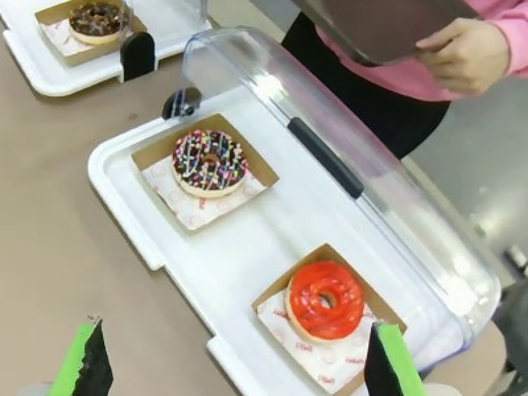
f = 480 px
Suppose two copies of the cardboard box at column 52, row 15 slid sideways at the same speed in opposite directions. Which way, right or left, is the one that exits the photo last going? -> right
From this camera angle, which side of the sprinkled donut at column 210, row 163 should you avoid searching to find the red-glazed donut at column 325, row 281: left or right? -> left
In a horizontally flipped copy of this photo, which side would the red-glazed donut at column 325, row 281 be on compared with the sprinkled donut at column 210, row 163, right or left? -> left
